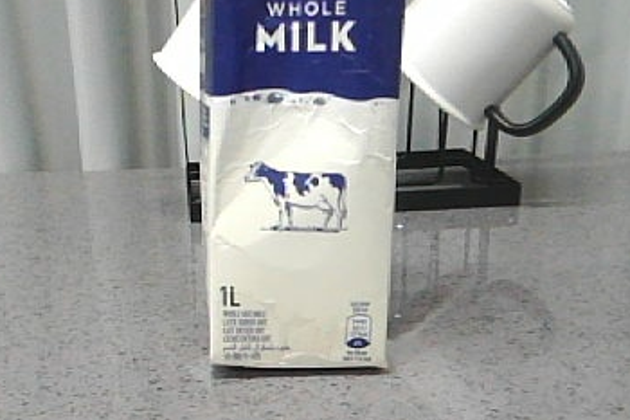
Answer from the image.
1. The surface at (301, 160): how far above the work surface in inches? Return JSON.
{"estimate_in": 3.5}
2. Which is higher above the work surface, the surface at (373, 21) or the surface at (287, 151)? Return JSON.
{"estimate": "surface at (373, 21)"}
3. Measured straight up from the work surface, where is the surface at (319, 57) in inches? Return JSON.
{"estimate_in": 4.9}
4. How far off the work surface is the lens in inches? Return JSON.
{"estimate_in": 6.1}
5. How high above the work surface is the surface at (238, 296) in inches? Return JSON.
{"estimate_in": 1.4}
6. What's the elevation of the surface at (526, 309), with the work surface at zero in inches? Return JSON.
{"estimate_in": 0.0}
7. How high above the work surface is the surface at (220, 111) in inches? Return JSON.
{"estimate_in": 4.2}
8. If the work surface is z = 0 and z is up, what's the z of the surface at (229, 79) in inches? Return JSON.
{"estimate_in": 4.7}
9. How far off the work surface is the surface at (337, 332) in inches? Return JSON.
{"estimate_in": 0.8}
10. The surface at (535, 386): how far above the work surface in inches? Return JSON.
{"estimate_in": 0.0}
